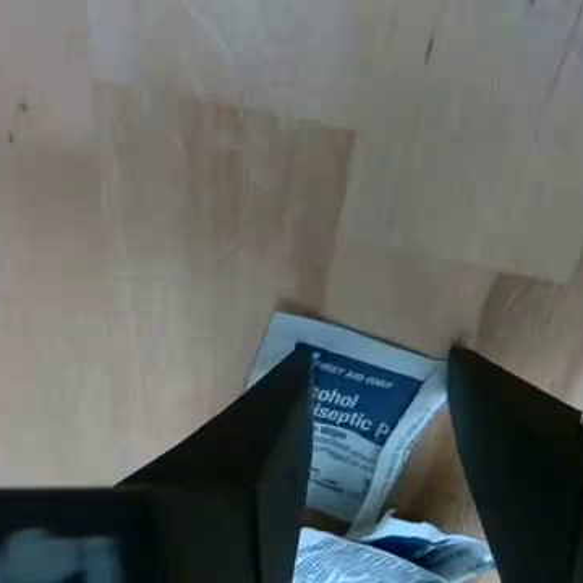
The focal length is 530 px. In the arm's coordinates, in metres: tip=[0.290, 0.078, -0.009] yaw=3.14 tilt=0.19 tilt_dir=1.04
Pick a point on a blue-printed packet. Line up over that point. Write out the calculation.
Blue-printed packet: pixel (350, 410)
Going straight down, the gripper lands at: (395, 381)
Offset right in the image ≈ -0.009 m
Offset up in the image ≈ -0.007 m
Image right, in the arm's axes = (cos(yaw), sin(yaw)) = (cos(3.14), sin(3.14)) = (-1.000, 0.002)
Image up, in the arm's axes = (-sin(yaw), cos(yaw)) = (-0.002, -1.000)
Move = offset right × image right + offset up × image up = -0.009 × (-1.000, 0.002) + (-0.007) × (-0.002, -1.000) = (0.009, 0.007) m
Target = tip + move = (0.290, 0.078) + (0.009, 0.007) = (0.299, 0.085) m
Distance to move = √(0.009² + 0.007²) = 0.011 m
Lined up before the move (within 0.02 m)? 0.011 < 0.02, so yes
